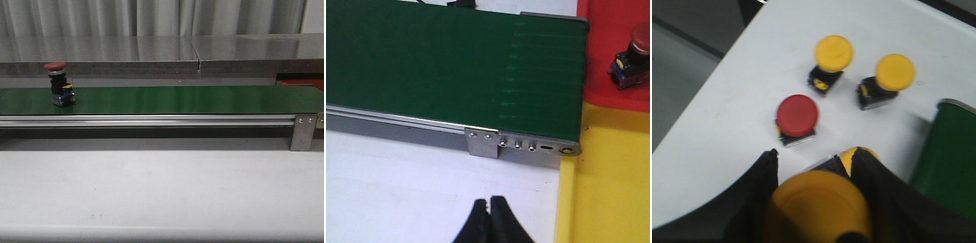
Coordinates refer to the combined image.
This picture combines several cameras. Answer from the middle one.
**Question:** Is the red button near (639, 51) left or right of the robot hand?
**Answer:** right

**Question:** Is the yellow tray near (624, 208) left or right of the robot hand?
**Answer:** right

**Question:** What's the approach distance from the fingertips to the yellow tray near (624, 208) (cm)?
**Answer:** 17.6 cm

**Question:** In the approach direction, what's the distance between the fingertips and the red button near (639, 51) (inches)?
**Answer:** 9.2 in

